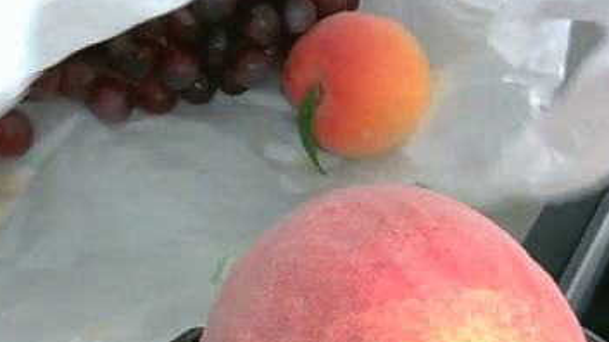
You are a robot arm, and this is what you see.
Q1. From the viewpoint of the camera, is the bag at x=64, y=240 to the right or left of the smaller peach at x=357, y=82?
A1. Left.

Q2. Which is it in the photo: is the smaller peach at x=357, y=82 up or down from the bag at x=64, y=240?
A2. Up.

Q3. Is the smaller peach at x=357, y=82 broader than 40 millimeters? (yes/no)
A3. Yes.

